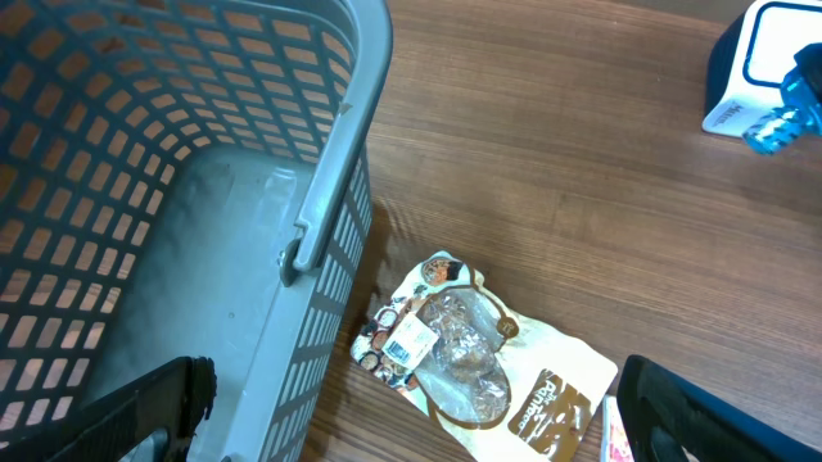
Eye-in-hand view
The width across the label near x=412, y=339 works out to 38 mm.
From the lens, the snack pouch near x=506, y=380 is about 401 mm away.
